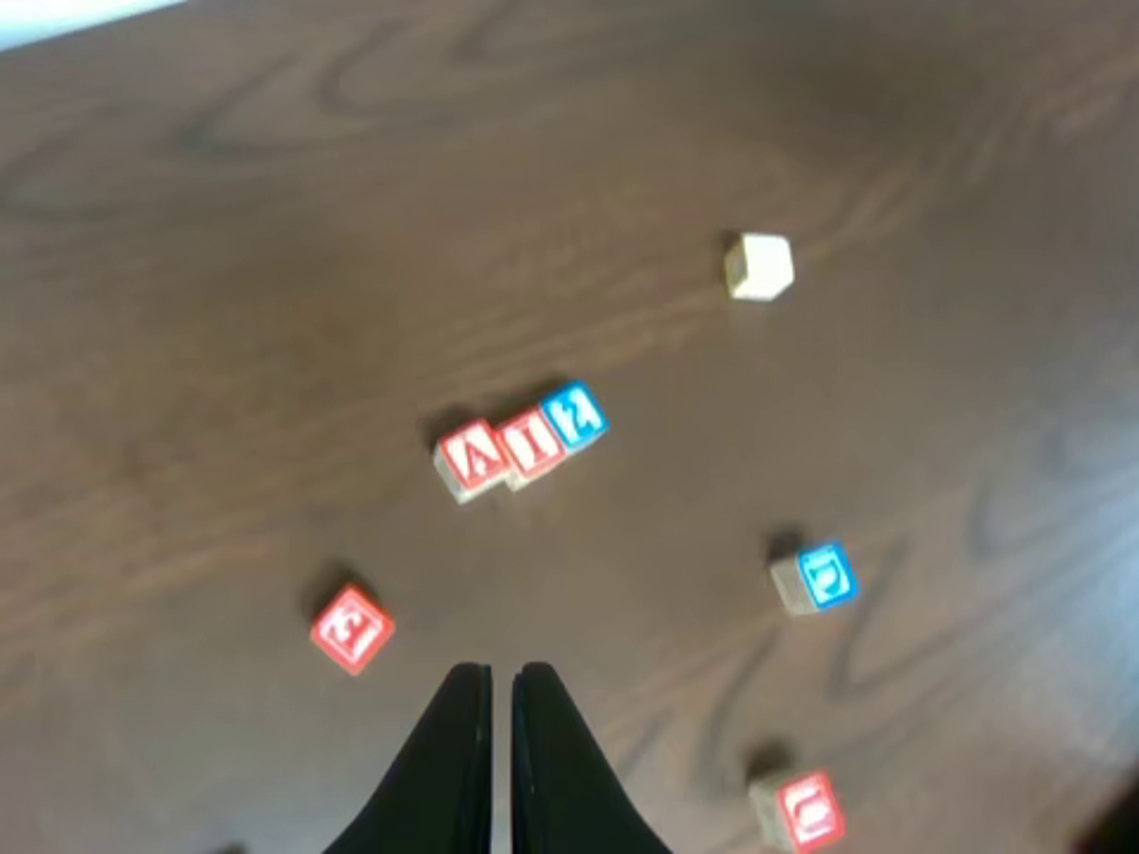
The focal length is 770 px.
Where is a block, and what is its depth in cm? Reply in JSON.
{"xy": [352, 629], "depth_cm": 37.1}
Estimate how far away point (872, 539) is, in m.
0.474
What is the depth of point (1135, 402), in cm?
54.7
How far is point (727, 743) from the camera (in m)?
0.419
